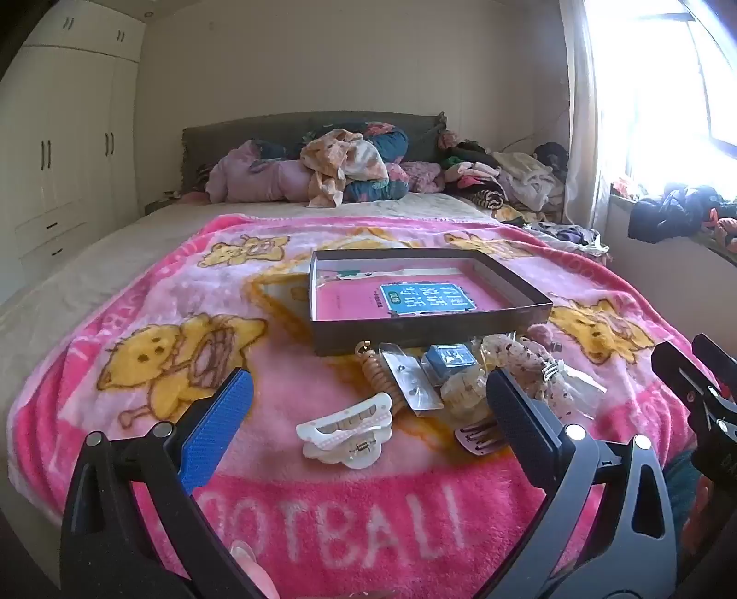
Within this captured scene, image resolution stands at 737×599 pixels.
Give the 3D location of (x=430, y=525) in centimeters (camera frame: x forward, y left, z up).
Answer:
(13.4, -4.1, -15.0)

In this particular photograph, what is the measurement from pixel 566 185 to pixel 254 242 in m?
1.929

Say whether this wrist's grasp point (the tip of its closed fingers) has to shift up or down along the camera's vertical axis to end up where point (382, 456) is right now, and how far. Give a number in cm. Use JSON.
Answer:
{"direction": "down", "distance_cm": 8.5}

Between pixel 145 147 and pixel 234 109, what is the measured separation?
1.013 metres

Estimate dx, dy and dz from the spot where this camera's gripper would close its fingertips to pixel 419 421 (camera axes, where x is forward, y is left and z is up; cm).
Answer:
(8.2, -4.2, -7.0)

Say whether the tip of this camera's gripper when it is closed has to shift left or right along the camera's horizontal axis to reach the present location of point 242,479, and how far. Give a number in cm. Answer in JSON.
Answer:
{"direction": "left", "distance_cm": 9.0}

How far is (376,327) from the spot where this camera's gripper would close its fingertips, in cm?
14.6

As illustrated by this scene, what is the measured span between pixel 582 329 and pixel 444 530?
1.093 feet

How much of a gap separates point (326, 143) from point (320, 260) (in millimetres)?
1016

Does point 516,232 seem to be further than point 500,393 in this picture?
Yes

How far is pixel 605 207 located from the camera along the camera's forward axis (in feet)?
4.432

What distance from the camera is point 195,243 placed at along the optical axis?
1.998ft

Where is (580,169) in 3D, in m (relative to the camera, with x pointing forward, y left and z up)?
(1.385, -1.439, 0.839)

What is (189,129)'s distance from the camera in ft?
5.795

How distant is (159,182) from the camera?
6.568 ft

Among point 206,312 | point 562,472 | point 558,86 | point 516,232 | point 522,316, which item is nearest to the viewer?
point 562,472

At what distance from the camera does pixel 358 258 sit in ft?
1.584

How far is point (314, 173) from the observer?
125.3 cm

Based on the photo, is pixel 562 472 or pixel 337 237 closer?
pixel 562 472

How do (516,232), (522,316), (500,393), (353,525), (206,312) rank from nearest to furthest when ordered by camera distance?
(500,393), (353,525), (522,316), (206,312), (516,232)

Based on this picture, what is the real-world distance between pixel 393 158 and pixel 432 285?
1231 millimetres

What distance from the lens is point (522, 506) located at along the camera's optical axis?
5.29 inches

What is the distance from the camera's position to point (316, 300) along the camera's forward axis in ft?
1.267

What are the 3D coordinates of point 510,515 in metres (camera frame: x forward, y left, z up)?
(0.130, -0.098, -0.152)

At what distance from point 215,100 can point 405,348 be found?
2661mm

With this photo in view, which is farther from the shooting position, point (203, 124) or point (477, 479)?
point (203, 124)

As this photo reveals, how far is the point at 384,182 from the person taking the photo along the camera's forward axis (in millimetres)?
1292
